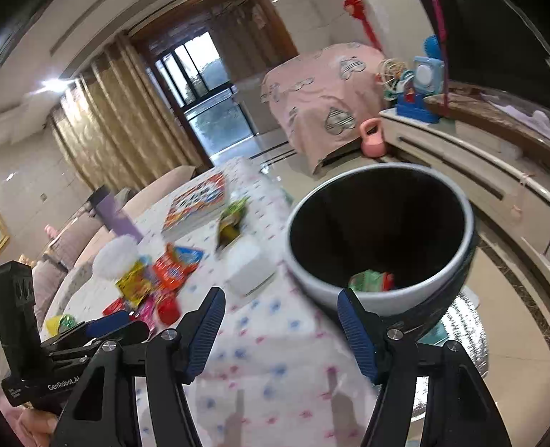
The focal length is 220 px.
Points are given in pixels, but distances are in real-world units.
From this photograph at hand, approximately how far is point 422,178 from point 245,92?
140.77 inches

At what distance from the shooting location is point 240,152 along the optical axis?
3118 millimetres

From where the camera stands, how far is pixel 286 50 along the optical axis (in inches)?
70.80

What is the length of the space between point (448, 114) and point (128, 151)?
9.043 ft

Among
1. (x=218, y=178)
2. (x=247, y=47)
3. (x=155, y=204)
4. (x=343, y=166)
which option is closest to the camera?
(x=218, y=178)

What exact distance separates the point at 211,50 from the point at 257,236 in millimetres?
3849

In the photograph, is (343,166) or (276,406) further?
(343,166)

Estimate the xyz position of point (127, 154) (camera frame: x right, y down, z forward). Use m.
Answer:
(-1.678, -0.805, 2.020)

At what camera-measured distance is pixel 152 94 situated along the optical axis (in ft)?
5.613

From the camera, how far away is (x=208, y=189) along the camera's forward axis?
0.498 meters

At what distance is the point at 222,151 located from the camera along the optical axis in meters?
3.643

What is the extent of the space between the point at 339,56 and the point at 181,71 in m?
2.971

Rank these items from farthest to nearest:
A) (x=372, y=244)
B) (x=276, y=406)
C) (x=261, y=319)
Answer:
1. (x=372, y=244)
2. (x=261, y=319)
3. (x=276, y=406)

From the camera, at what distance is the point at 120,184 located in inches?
85.99

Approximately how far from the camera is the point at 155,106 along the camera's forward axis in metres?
1.784

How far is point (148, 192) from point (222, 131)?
2153mm

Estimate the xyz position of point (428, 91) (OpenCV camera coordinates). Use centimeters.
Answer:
(75.2, -66.7, 74.2)

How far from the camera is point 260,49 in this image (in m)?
2.654

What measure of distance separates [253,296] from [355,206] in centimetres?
18.7

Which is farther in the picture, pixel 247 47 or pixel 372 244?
pixel 247 47

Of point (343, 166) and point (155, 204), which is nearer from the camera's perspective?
point (155, 204)

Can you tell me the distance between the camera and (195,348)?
6.9cm

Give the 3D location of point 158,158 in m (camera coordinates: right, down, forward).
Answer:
(-1.290, -0.734, 2.139)
